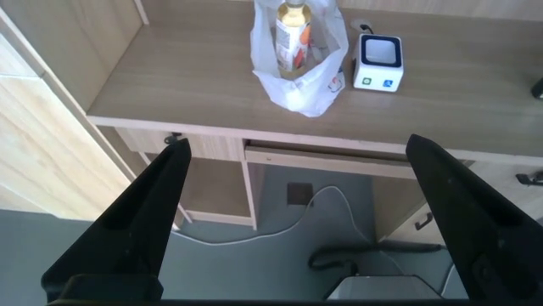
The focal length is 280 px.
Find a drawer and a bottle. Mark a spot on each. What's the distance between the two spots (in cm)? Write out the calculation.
Drawer: at (219, 148), depth ≈ 62.0 cm
Bottle: at (293, 29), depth ≈ 52.3 cm
Offset in the image plane ≈ 26.6 cm
Depth offset = 62.0 - 52.3 = 9.7 cm
Distance = √(offset in the image plane² + depth offset²) = √(26.6² + 9.7²) = 28.3 cm
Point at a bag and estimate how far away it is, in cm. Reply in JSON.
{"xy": [306, 94], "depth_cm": 46.1}
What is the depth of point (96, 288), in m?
0.065
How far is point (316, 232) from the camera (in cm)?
110.9
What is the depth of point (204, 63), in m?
0.640
